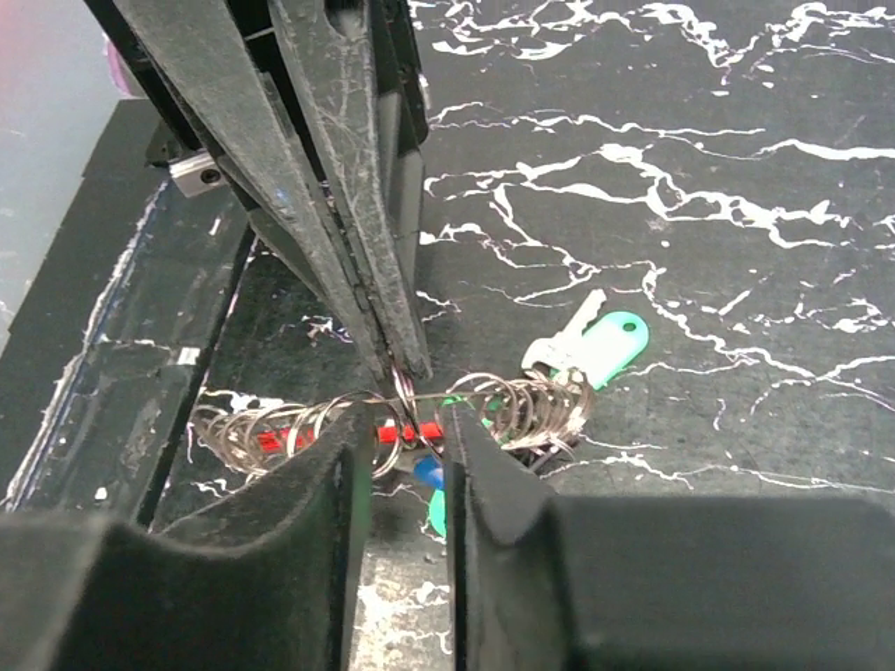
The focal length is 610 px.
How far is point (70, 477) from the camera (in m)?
0.286
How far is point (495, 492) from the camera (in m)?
0.090
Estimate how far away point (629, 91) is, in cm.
32.3
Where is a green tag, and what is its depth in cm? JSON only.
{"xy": [616, 341], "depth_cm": 26.2}
